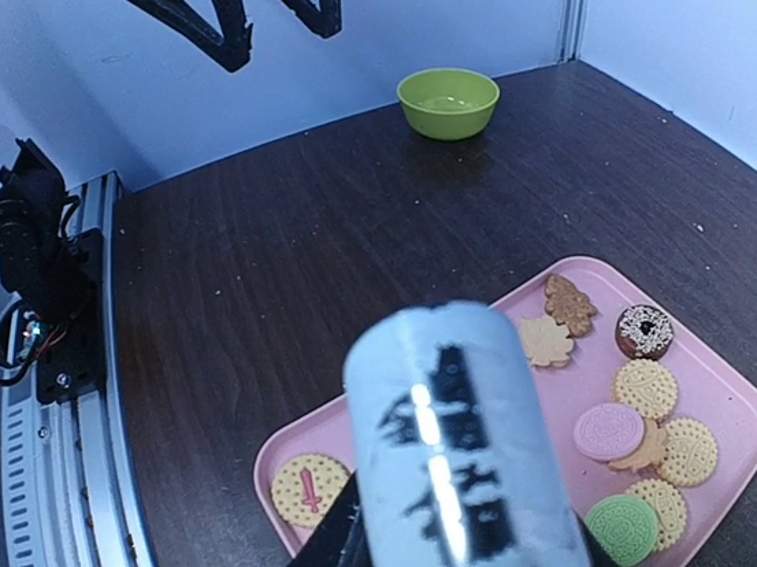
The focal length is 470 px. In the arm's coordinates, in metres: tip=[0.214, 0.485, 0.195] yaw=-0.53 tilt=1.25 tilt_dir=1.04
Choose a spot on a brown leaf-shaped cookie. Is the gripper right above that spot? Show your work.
Brown leaf-shaped cookie: at (568, 306)
Where the gripper would land: (451, 483)
Offset right in the picture: about 0.090 m
Offset up in the picture: about 0.181 m
Picture right, in the arm's axes = (cos(yaw), sin(yaw)) = (cos(-0.53), sin(-0.53)) = (0.863, -0.506)
Picture up, in the arm's axes = (-sin(yaw), cos(yaw)) = (0.506, 0.863)
Move = offset right * picture right + offset up * picture up = 0.090 * (0.863, -0.506) + 0.181 * (0.506, 0.863) = (0.169, 0.111) m
New position = tip + move = (0.214, 0.485) + (0.169, 0.111) = (0.383, 0.596) m
Length of the move = sqrt(0.169^2 + 0.111^2) = 0.202 m
Lined up (within 0.02 m)? 0.202 >= 0.02, so no
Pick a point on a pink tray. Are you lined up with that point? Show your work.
Pink tray: at (717, 396)
Where the gripper would land: (451, 483)
Offset right in the picture: about 0.196 m
Offset up in the picture: about 0.100 m
Picture right, in the arm's axes = (cos(yaw), sin(yaw)) = (cos(-0.53), sin(-0.53)) = (0.863, -0.506)
Picture up, in the arm's axes = (-sin(yaw), cos(yaw)) = (0.506, 0.863)
Move = offset right * picture right + offset up * picture up = 0.196 * (0.863, -0.506) + 0.100 * (0.506, 0.863) = (0.220, -0.013) m
New position = tip + move = (0.214, 0.485) + (0.220, -0.013) = (0.434, 0.472) m
Length of the move = sqrt(0.220^2 + (-0.013)^2) = 0.220 m
Lined up (within 0.02 m)? 0.220 >= 0.02, so no
